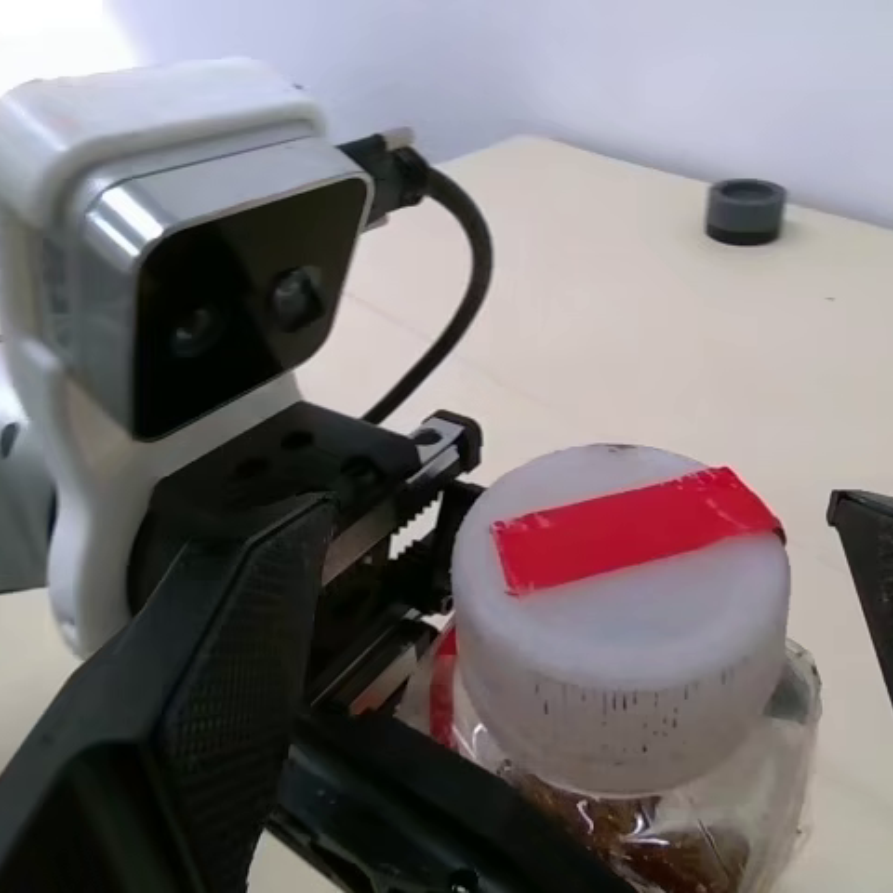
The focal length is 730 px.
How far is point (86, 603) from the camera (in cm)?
12.8
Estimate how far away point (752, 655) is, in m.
0.088
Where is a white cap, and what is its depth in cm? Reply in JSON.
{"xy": [620, 679], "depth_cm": 8.2}
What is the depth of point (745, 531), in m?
0.096
